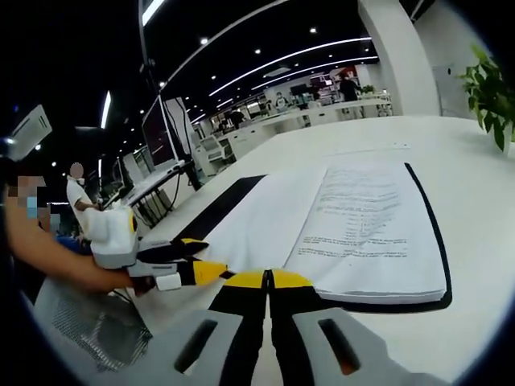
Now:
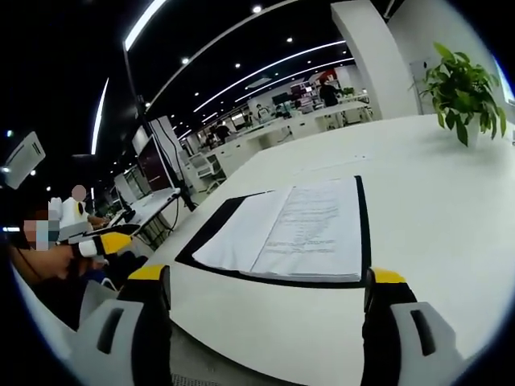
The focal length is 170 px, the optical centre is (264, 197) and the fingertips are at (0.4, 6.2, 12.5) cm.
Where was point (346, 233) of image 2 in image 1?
[418, 231]
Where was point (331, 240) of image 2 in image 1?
[400, 238]
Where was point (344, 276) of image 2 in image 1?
[428, 294]
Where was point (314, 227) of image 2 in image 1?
[371, 220]
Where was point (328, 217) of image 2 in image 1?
[389, 206]
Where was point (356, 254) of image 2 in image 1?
[437, 261]
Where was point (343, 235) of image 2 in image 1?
[414, 232]
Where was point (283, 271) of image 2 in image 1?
[337, 286]
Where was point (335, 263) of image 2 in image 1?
[414, 274]
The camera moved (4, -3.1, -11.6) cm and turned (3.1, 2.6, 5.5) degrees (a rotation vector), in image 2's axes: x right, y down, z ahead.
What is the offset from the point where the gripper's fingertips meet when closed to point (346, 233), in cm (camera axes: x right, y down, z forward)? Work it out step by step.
Same point in image 1: (418, 231)
Lens distortion: too large to triangulate
Depth ≈ 25.8 cm
Right of the camera ≈ 13.9 cm
Down from the camera ≈ 6.1 cm
Offset = (right, down, depth) - fingertips = (13.9, 6.1, 25.8) - (0.4, 6.2, 12.5) = (13.5, -0.1, 13.3) cm
Is that point where the fingertips would close? no
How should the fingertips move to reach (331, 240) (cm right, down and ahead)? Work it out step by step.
Same point in image 1: (400, 238)
Lens distortion: too large to triangulate
Depth ≈ 26.3 cm
Right of the camera ≈ 11.2 cm
Down from the camera ≈ 7.1 cm
Offset = (right, down, depth) - fingertips = (11.2, 7.1, 26.3) - (0.4, 6.2, 12.5) = (10.8, 0.9, 13.8) cm
Is that point where the fingertips would close? no
